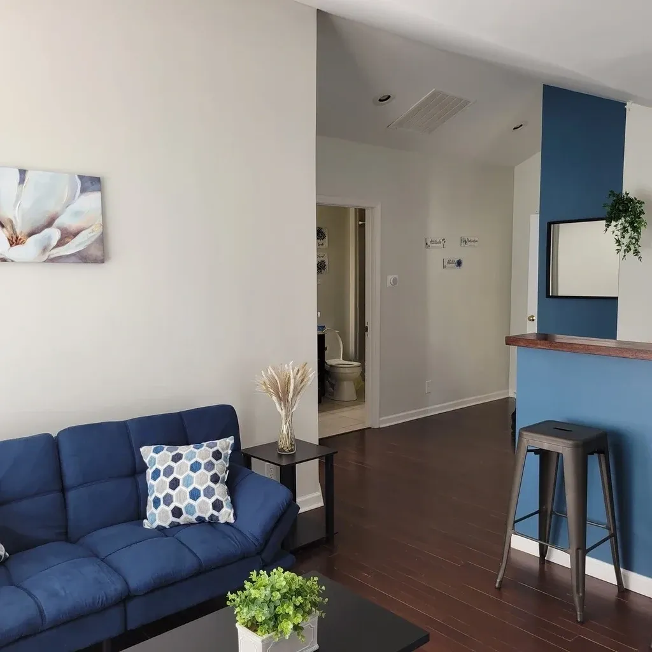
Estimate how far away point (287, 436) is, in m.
3.391
